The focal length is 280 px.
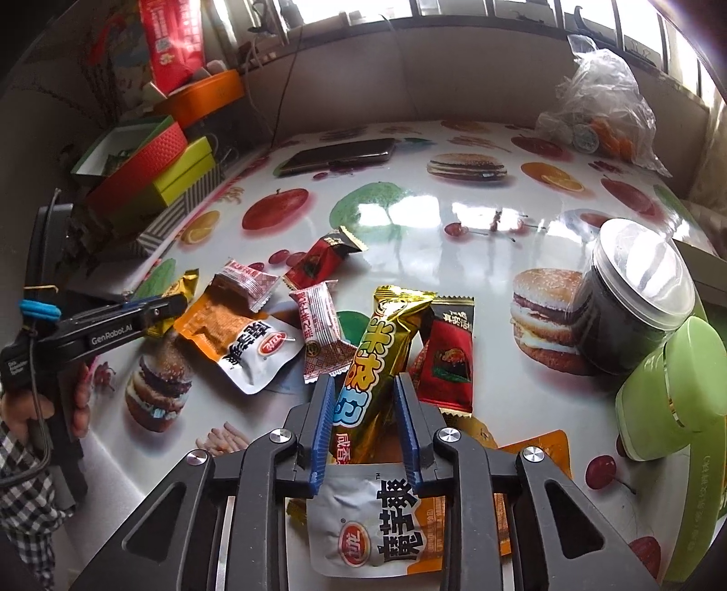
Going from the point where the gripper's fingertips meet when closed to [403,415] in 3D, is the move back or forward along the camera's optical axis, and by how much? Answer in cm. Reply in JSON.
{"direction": "back", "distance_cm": 3.6}

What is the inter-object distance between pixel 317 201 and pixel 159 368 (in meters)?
0.23

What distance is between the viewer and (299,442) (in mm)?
76

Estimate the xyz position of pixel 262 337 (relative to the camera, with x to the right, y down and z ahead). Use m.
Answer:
(-0.065, 0.018, 0.174)

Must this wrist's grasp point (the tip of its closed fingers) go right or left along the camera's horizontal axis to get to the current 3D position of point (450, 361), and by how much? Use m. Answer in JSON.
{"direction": "right", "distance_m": 0.040}

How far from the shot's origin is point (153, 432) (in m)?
0.15

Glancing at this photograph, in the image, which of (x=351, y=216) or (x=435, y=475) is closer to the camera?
(x=435, y=475)

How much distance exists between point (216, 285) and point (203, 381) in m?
0.09

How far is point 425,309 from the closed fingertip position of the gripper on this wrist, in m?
0.05

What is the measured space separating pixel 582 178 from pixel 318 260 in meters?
0.32

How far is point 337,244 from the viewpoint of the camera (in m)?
0.20

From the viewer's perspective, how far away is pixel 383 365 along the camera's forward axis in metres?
0.12

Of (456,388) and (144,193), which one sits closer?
(456,388)

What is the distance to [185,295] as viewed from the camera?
21.1 cm

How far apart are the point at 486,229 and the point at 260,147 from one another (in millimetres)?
547

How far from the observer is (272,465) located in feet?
0.21

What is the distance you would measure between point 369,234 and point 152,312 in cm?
18.4

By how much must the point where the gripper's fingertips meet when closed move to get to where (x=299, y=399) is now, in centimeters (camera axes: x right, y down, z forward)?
(-3.6, 1.3, 1.9)

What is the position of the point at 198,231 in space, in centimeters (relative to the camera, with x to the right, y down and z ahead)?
(-21.4, -10.2, 31.2)

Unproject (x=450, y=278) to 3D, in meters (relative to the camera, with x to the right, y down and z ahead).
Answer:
(0.058, -0.020, 0.178)

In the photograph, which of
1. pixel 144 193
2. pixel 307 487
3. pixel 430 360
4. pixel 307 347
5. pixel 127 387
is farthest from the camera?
pixel 144 193

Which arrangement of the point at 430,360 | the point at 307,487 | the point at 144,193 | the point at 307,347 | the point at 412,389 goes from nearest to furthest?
the point at 307,487, the point at 412,389, the point at 430,360, the point at 307,347, the point at 144,193

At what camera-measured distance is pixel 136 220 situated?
386 millimetres

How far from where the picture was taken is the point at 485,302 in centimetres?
16.1

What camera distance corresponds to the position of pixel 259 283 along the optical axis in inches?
7.78

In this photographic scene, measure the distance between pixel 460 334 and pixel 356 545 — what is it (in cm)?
10.3

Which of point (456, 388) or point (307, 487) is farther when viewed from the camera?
point (456, 388)
